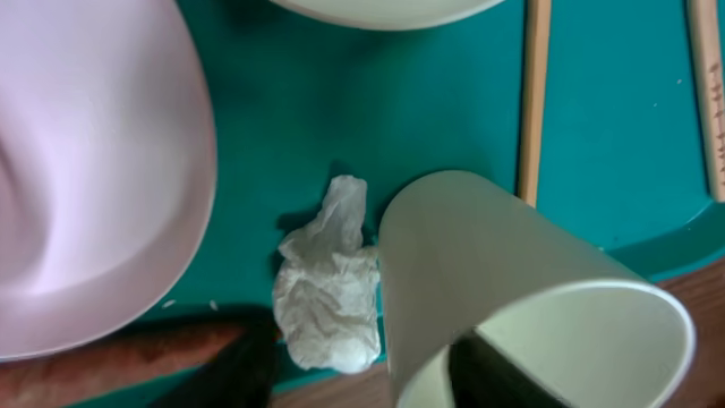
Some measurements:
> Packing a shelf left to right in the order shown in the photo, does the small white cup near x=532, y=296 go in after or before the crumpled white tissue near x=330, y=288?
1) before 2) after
2
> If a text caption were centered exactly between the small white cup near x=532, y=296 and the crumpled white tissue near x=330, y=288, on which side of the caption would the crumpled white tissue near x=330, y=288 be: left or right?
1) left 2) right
1
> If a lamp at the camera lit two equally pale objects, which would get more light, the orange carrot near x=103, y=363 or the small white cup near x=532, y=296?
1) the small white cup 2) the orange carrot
1
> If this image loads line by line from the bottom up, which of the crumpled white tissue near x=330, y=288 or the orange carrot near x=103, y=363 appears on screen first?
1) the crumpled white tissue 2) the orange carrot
2
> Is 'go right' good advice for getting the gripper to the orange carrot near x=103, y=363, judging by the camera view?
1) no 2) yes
1
